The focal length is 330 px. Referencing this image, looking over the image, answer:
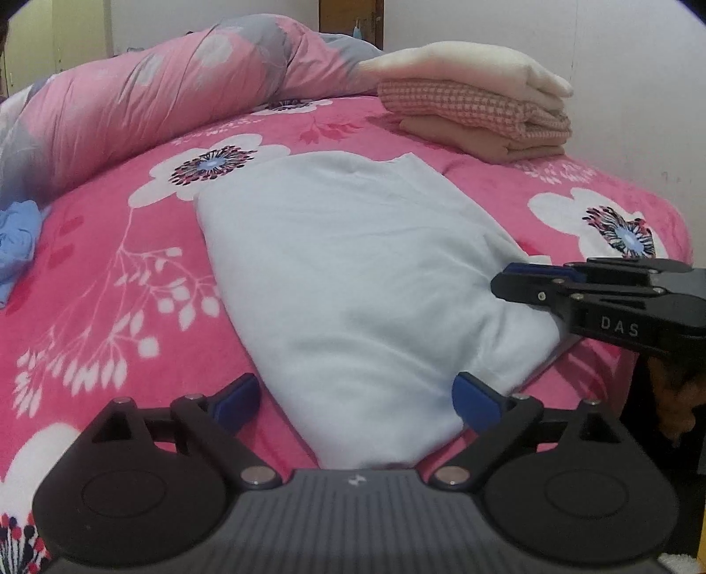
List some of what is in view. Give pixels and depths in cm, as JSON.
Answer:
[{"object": "bed", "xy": [362, 133], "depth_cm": 50.8}, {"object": "pale white folded garment", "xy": [353, 265], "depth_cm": 15.2}]

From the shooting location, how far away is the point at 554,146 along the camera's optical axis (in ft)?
1.463

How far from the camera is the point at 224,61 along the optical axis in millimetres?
519

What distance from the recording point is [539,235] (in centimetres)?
25.3

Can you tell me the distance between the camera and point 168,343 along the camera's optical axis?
0.169 m

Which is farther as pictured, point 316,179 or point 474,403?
point 316,179

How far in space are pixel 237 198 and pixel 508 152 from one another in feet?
1.239

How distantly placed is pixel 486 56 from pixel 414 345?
39.7 centimetres

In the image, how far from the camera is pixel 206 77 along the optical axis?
0.506 m

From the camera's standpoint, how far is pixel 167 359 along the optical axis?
0.527ft

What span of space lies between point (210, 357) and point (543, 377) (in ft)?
0.587

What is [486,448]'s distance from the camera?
0.224 ft

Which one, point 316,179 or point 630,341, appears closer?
point 630,341

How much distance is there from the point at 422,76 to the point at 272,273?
0.434m

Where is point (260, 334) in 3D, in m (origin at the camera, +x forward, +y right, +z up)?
(0.140, -0.042, -0.014)

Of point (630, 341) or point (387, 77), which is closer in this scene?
point (630, 341)

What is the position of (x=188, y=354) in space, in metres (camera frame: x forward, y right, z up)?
(0.164, -0.092, -0.028)

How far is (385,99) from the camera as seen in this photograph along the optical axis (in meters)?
0.507
